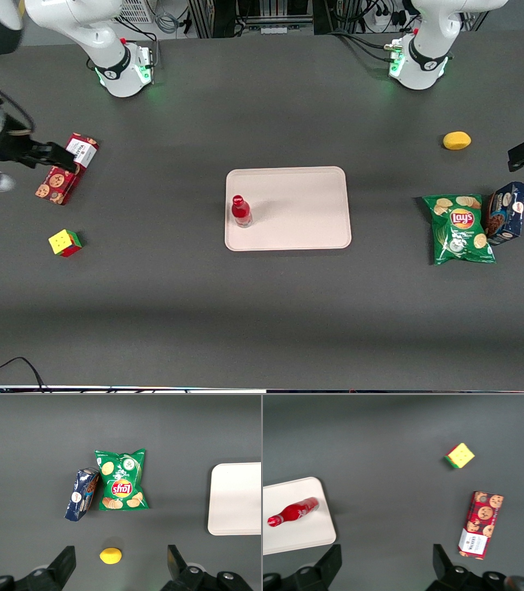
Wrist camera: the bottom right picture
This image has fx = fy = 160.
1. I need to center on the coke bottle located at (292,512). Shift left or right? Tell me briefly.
Left, judging by the image.
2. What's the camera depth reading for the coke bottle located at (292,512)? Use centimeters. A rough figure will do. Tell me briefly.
Looks like 47 cm.
